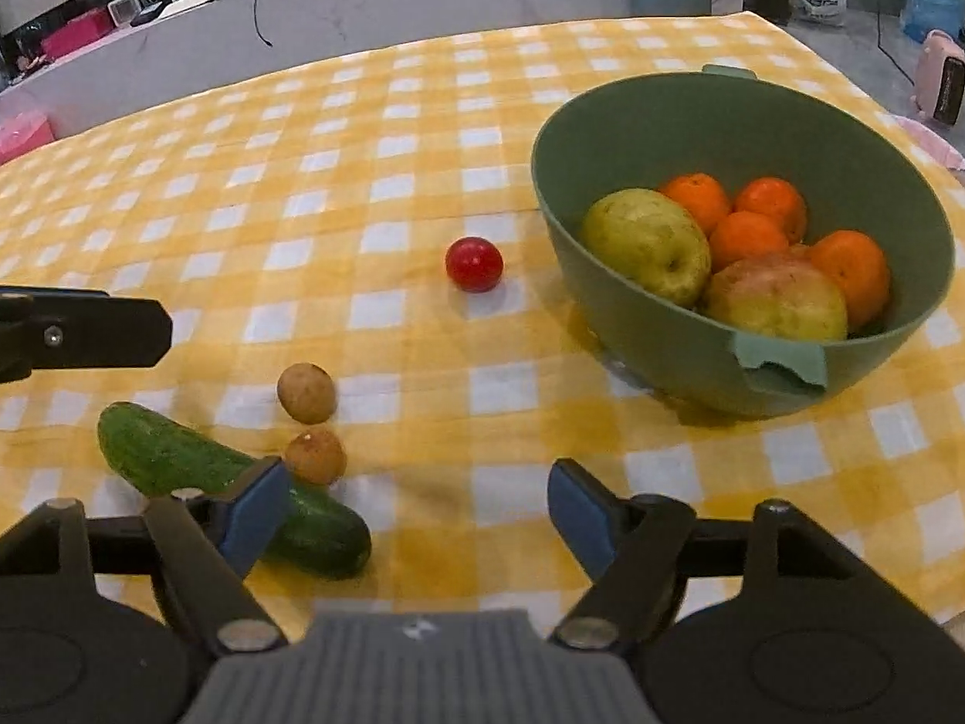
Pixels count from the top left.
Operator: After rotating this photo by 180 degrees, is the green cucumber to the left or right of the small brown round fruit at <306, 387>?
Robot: right
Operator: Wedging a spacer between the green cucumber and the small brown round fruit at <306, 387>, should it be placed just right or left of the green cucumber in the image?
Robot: right
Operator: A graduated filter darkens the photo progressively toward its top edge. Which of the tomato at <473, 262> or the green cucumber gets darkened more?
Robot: the tomato
